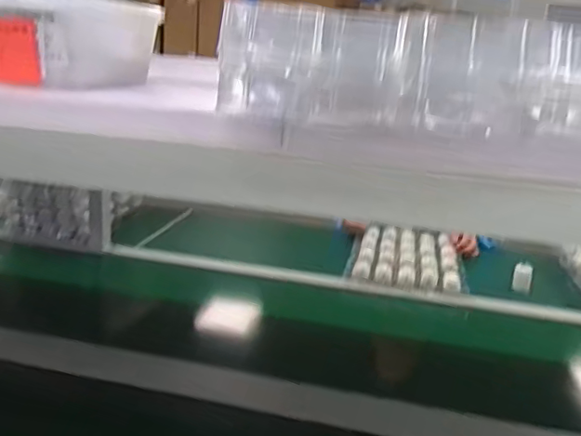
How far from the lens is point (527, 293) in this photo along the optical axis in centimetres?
140.3

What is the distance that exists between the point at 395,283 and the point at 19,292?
100.6 centimetres

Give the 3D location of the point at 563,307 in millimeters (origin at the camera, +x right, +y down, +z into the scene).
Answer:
(659, 212, 1369)

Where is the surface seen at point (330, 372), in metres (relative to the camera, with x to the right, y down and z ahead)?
(0.146, 0.562, 2.099)

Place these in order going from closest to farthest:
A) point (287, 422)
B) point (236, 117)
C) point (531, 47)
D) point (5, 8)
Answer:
point (531, 47) → point (236, 117) → point (5, 8) → point (287, 422)

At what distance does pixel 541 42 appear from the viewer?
283 millimetres

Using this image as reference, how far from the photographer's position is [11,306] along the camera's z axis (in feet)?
4.932

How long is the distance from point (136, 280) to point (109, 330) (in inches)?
6.44

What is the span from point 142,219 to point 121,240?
0.305 feet

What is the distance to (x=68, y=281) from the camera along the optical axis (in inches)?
61.21

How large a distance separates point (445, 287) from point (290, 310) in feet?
2.983

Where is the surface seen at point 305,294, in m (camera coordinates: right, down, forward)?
(0.055, 0.281, 2.098)

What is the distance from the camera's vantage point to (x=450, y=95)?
29.3 centimetres

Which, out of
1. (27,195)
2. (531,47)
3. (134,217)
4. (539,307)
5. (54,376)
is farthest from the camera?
(134,217)

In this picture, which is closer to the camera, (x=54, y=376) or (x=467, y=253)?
(x=54, y=376)

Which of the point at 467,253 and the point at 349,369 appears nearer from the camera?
the point at 467,253

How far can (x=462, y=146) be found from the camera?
1.006 feet

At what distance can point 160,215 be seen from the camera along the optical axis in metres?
1.849

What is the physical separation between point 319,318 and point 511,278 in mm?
838

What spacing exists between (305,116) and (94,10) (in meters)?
0.232

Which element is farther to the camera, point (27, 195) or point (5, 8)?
point (27, 195)

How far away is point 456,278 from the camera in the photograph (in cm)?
137.6

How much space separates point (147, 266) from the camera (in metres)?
1.635
